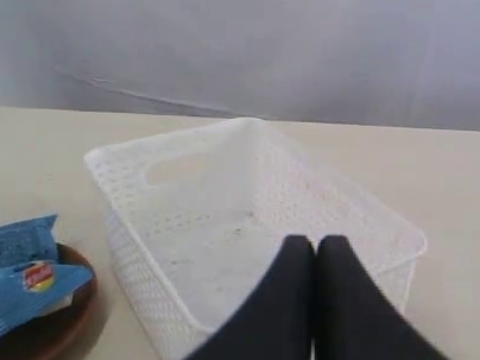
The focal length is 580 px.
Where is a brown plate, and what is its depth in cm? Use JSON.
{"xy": [31, 346], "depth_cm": 36.9}
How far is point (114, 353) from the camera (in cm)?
37.2
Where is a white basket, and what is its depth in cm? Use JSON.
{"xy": [204, 200], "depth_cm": 49.9}
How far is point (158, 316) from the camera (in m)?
0.341
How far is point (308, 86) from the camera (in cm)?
97.0
